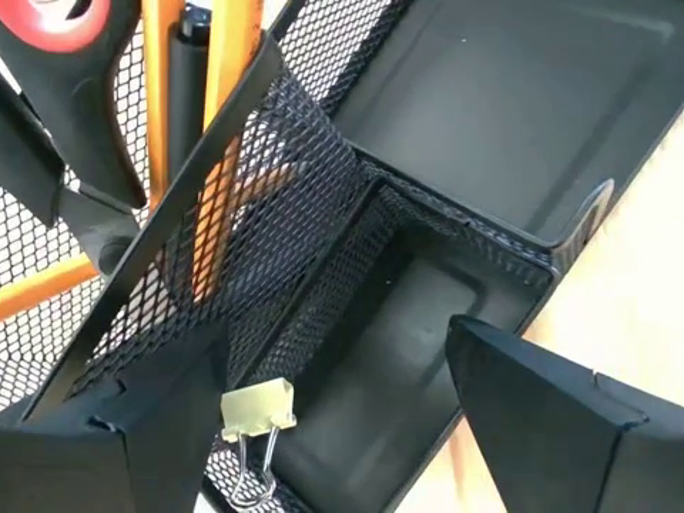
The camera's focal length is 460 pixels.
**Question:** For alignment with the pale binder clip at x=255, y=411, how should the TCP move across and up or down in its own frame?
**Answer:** The lateral and vertical move bringing the gripper in line with the pale binder clip at x=255, y=411 is 19 mm to the left and 5 mm down.

